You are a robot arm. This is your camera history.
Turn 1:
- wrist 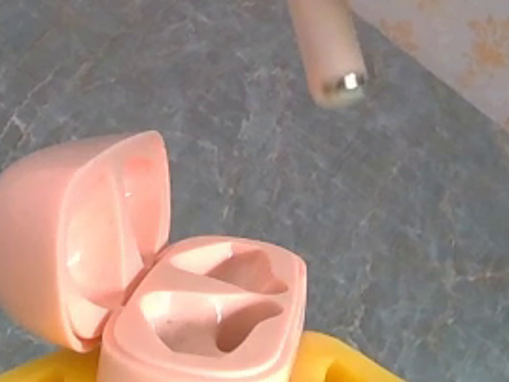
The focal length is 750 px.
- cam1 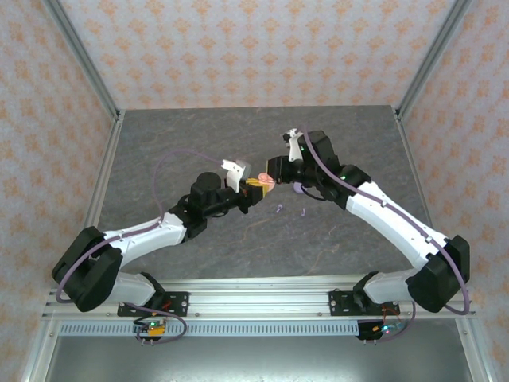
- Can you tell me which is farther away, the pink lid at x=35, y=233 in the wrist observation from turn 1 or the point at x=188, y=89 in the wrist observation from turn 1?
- In terms of distance to the camera, between the pink lid at x=35, y=233 in the wrist observation from turn 1 and the point at x=188, y=89 in the wrist observation from turn 1 the larger belongs to the point at x=188, y=89 in the wrist observation from turn 1.
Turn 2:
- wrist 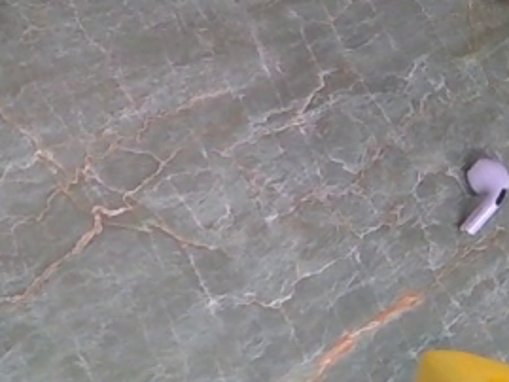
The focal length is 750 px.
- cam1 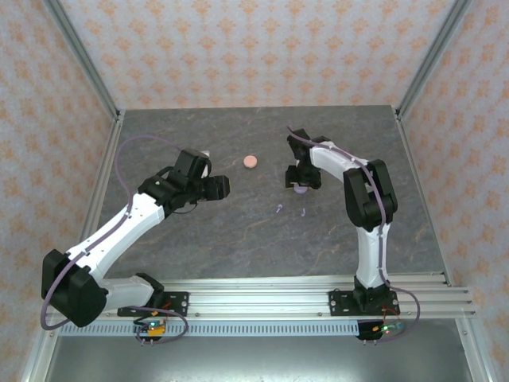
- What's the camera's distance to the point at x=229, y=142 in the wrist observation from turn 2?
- From where the picture was taken, the point at x=229, y=142 in the wrist observation from turn 2 is about 28 cm away.
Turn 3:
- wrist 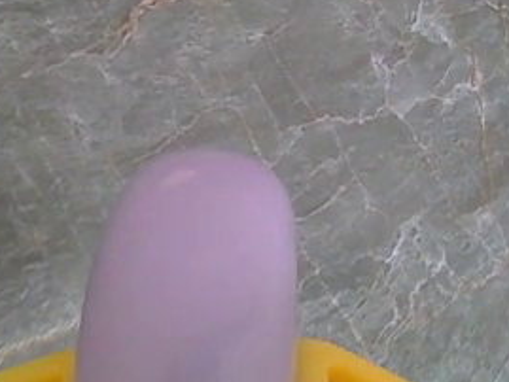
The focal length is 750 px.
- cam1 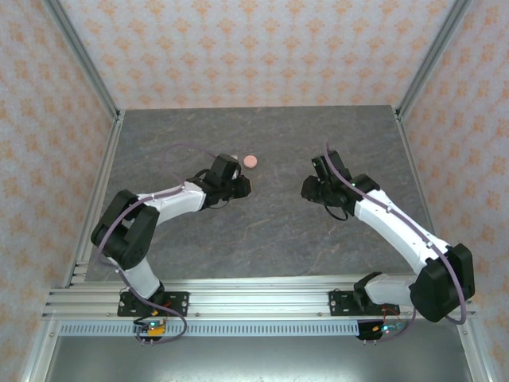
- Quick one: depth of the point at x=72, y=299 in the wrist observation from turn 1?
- The point at x=72, y=299 in the wrist observation from turn 1 sits 8 cm from the camera.
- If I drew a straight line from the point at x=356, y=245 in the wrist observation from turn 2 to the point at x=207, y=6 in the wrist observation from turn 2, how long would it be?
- The distance separating the point at x=356, y=245 in the wrist observation from turn 2 and the point at x=207, y=6 in the wrist observation from turn 2 is roughly 11 cm.
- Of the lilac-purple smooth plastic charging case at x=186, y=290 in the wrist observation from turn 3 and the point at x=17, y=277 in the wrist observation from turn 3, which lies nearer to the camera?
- Of the lilac-purple smooth plastic charging case at x=186, y=290 in the wrist observation from turn 3 and the point at x=17, y=277 in the wrist observation from turn 3, nearest the camera position is the lilac-purple smooth plastic charging case at x=186, y=290 in the wrist observation from turn 3.
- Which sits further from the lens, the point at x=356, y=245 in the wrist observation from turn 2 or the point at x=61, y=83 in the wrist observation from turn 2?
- Looking at the point at x=61, y=83 in the wrist observation from turn 2 and the point at x=356, y=245 in the wrist observation from turn 2, the one further back is the point at x=356, y=245 in the wrist observation from turn 2.
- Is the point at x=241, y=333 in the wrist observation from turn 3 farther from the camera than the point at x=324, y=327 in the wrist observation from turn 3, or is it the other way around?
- Checking the point at x=241, y=333 in the wrist observation from turn 3 against the point at x=324, y=327 in the wrist observation from turn 3, the farther from the camera turns out to be the point at x=324, y=327 in the wrist observation from turn 3.
